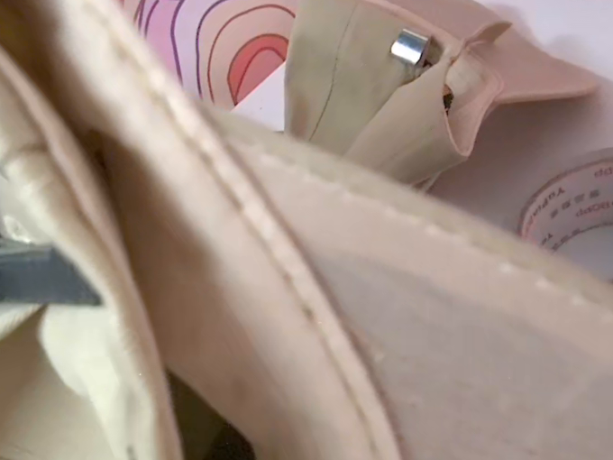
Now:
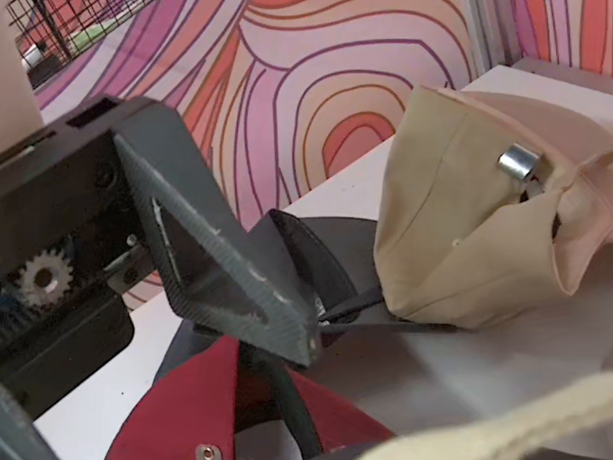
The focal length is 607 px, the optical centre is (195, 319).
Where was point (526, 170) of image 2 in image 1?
[417, 55]
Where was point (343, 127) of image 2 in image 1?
[245, 52]
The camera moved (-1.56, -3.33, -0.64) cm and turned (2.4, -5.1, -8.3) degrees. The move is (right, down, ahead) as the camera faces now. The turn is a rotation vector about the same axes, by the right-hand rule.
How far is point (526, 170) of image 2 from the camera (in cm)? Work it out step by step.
Match in image 1: (417, 55)
Lens distortion: small, but non-square pixels can throw off triangulation
Estimated depth: about 43.6 cm
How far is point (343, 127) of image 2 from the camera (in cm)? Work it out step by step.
Match in image 1: (245, 52)
Lens distortion: small, but non-square pixels can throw off triangulation
Estimated depth: about 72.8 cm
